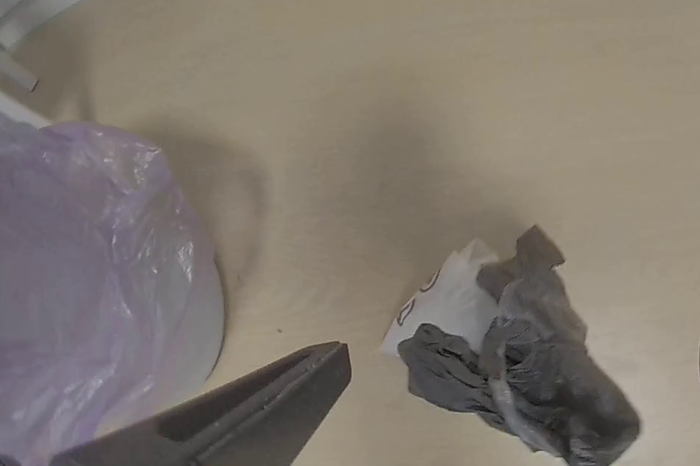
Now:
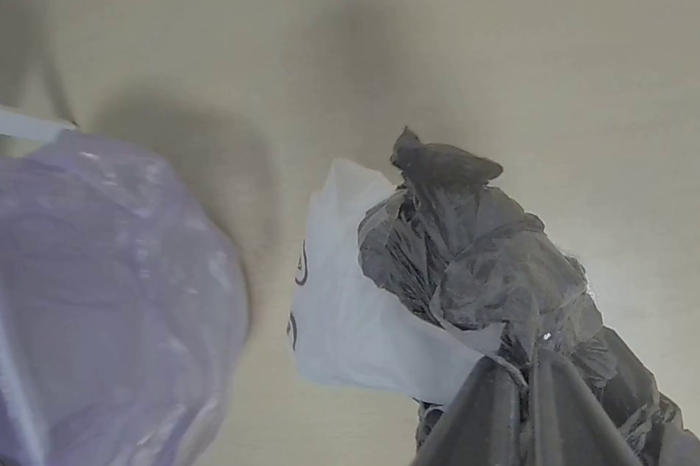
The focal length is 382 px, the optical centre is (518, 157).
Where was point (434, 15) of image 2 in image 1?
[431, 69]
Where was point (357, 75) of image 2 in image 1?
[356, 119]
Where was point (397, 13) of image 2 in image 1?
[399, 66]
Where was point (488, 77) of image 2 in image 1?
[477, 125]
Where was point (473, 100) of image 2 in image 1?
[461, 146]
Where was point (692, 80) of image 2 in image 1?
[682, 130]
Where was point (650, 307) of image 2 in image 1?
[641, 369]
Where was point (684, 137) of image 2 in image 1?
[675, 186]
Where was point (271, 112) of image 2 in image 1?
[275, 147]
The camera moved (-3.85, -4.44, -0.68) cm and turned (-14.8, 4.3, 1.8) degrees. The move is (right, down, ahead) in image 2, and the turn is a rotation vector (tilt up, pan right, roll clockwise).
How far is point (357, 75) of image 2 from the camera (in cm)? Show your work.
Match in image 1: (356, 119)
Lens distortion: too large to triangulate
Depth by eye: about 32.1 cm
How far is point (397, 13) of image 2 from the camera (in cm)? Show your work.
Match in image 1: (399, 66)
Lens distortion: too large to triangulate
Depth by eye: about 32.8 cm
